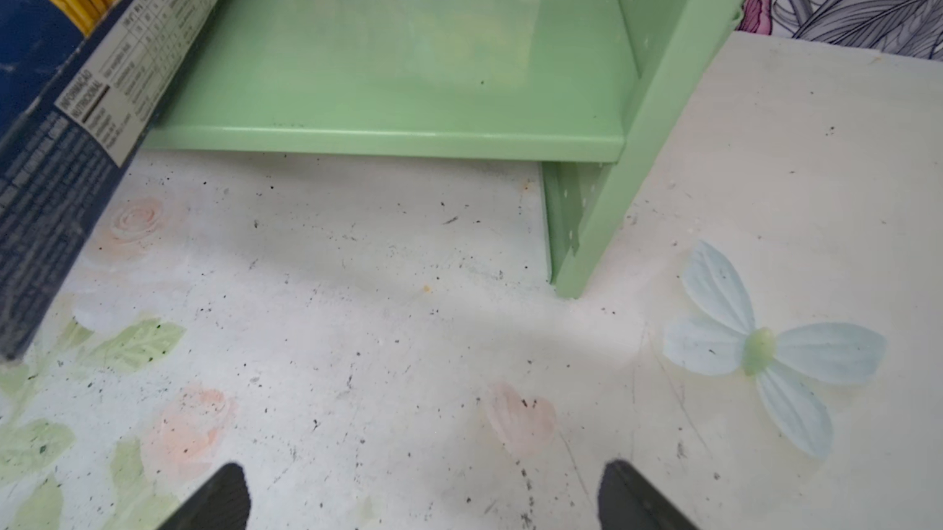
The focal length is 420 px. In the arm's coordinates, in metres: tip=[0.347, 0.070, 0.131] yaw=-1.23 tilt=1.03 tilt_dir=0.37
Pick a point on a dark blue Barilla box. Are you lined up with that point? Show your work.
Dark blue Barilla box: pixel (2, 112)
Where the gripper would land if it went straight down: (433, 508)
Error right in the image ≈ -0.102 m
Error up in the image ≈ 0.077 m
Image right, in the arm's axes = (cos(yaw), sin(yaw)) = (cos(-1.23), sin(-1.23)) = (0.334, -0.942)
Image up, in the arm's axes = (-sin(yaw), cos(yaw)) = (0.942, 0.334)
Move = error right · image right + error up · image up = -0.102 · (0.334, -0.942) + 0.077 · (0.942, 0.334) = (0.038, 0.122) m
Goal = tip + move = (0.347, 0.070) + (0.038, 0.122) = (0.385, 0.192) m
Distance to move = √(0.038² + 0.122²) = 0.128 m
Lined up (within 0.02 m)? 0.128 ≥ 0.02, so no
